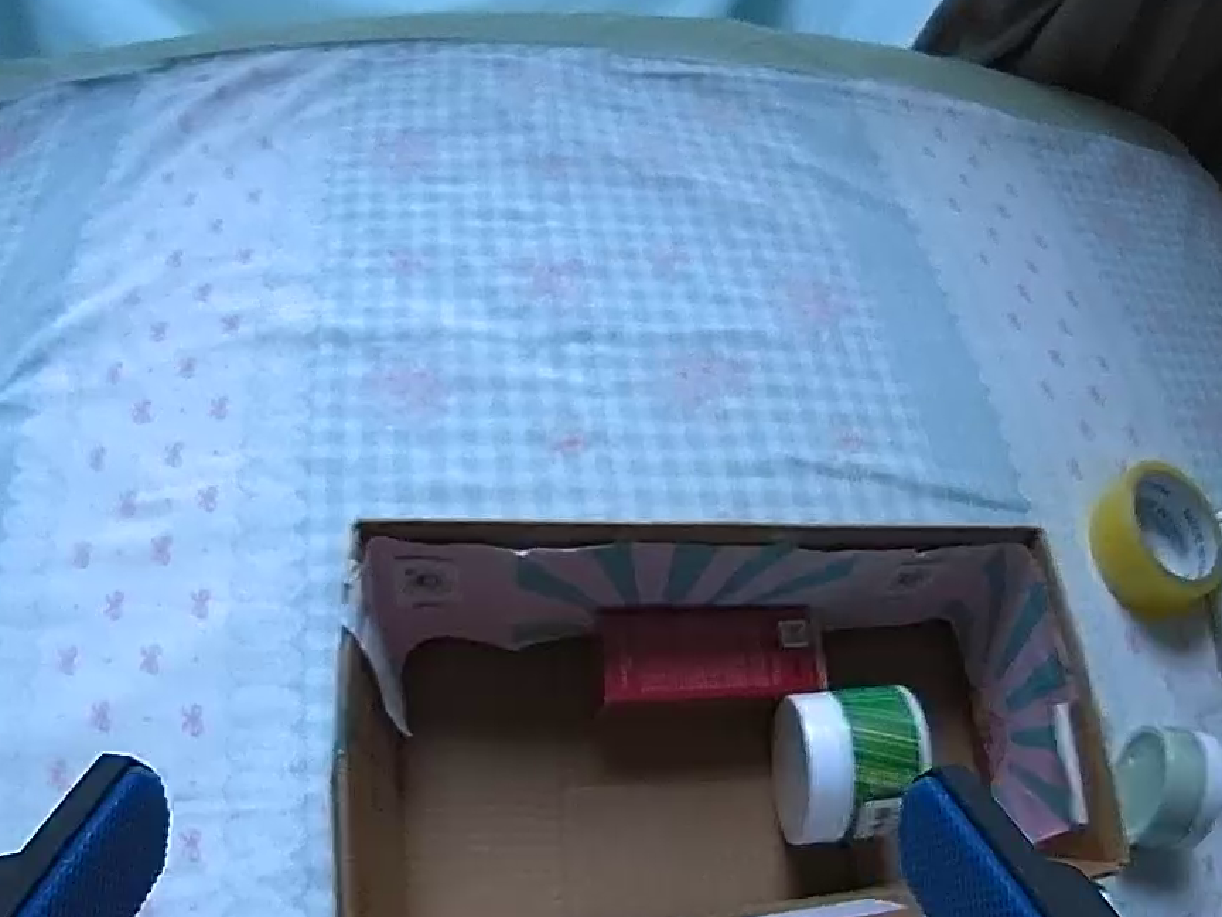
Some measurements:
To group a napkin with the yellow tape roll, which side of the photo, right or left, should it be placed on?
right
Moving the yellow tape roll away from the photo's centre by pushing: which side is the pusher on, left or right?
left
